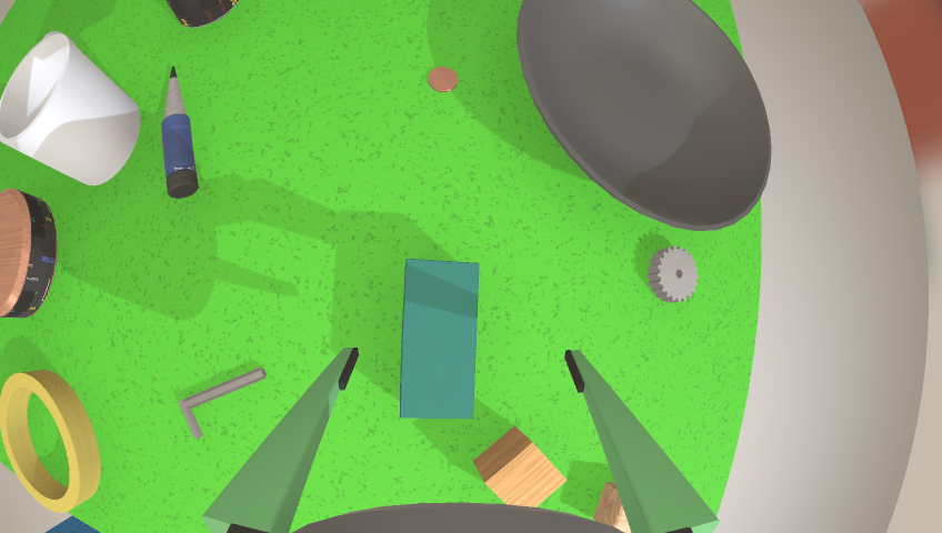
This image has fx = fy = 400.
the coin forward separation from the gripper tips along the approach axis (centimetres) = 10.1
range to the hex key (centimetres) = 17.1
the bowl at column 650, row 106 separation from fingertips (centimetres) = 21.1
